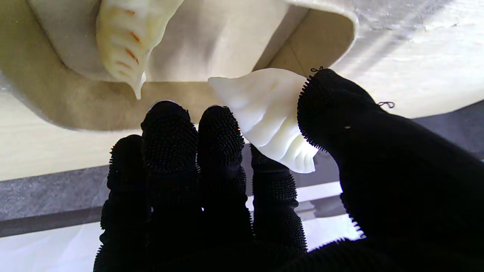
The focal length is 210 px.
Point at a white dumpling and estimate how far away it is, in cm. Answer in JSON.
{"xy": [131, 22], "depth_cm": 9.5}
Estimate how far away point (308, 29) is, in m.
0.137
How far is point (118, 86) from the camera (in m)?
0.152
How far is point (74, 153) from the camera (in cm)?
28.0
